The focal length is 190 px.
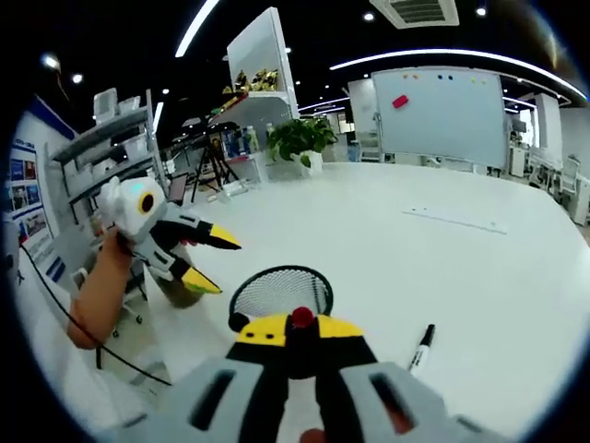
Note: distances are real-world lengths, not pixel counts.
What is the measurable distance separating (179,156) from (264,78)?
209.35 inches

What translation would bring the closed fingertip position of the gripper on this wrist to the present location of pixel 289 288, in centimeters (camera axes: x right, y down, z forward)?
(-2.6, 1.1, 5.5)

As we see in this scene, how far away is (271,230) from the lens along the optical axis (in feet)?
1.599

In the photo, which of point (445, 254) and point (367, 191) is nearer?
point (445, 254)

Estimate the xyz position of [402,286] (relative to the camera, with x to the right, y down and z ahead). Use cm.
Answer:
(14.3, 9.5, 24.6)

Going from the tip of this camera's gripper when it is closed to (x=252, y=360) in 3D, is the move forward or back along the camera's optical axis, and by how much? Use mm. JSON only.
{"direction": "back", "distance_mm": 70}

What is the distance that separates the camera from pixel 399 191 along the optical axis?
0.583m

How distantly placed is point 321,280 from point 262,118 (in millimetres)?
1421

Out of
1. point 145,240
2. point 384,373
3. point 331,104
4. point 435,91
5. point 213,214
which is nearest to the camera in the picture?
point 384,373

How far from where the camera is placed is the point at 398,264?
0.949 feet

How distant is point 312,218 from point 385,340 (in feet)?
1.213

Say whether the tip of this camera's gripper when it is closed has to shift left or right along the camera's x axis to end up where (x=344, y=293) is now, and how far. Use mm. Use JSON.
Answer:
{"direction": "right", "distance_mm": 46}

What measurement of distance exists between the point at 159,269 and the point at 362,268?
299 millimetres

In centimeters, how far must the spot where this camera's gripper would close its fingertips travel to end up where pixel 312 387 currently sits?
11.4

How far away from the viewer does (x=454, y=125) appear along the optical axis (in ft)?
2.608

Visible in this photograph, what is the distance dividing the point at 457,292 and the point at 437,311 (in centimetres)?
5.2

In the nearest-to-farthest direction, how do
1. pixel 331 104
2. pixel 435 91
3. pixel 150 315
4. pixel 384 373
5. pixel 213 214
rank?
pixel 384 373 → pixel 150 315 → pixel 213 214 → pixel 435 91 → pixel 331 104

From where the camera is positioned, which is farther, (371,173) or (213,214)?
(371,173)

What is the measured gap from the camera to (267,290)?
0.182 metres

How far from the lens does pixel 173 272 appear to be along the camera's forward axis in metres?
0.188

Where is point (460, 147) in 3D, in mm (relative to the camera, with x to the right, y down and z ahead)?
(948, -450, 827)

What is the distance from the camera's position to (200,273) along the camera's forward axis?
7.90 inches

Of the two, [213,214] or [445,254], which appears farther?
[213,214]

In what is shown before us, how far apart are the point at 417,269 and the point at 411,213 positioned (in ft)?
0.704

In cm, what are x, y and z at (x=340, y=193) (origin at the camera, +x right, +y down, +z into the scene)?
(12.5, -9.6, 65.7)

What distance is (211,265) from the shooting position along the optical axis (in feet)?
1.251

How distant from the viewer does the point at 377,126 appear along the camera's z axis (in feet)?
3.822
